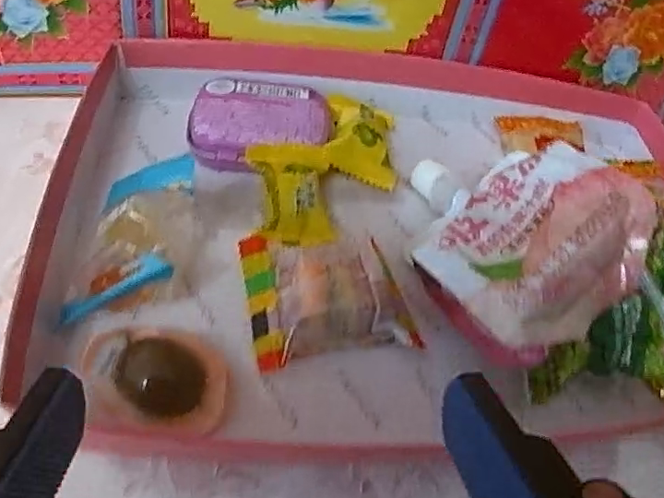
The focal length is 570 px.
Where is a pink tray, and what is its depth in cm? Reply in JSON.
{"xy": [132, 111], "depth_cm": 25.1}
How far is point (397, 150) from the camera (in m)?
0.249
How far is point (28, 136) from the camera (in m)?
0.240
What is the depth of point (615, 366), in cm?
16.4
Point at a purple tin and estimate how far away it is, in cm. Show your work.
Pixel: (234, 114)
Edges: (188, 124), (332, 124)
Apparent size = 332 − 188 = 144 px
Physical size ≈ 6.0 cm
Distance = focal length × physical size / apparent size = 570 × 6.0 / 144 = 23.8 cm
